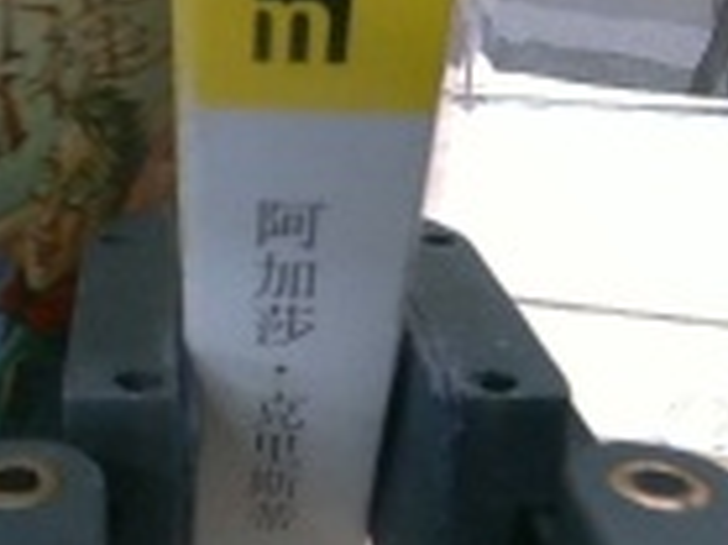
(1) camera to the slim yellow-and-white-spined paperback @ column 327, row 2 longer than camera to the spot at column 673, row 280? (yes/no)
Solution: No.
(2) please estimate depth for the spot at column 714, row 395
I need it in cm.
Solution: 31.7 centimetres.
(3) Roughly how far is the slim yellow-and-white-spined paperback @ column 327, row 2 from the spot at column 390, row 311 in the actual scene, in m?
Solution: 0.024 metres.
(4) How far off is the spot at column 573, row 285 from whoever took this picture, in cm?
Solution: 34.4 centimetres.
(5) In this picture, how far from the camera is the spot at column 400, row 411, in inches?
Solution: 3.4 inches.
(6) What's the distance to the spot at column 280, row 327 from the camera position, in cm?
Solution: 8.0 centimetres.
